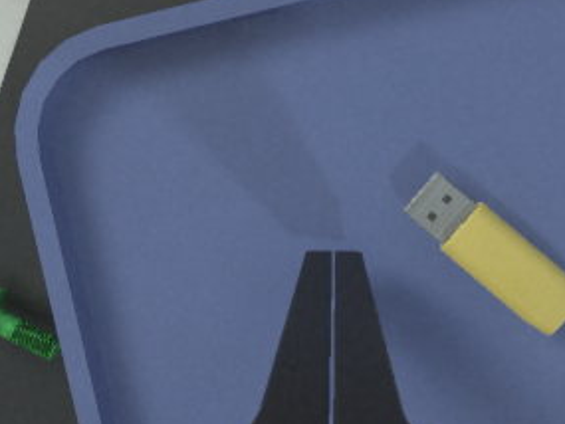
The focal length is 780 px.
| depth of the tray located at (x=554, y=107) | 177 mm |
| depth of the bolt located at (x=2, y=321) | 197 mm |
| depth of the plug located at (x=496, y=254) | 175 mm |
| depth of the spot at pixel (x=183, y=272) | 196 mm |
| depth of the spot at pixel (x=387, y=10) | 180 mm |
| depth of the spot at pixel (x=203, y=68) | 188 mm |
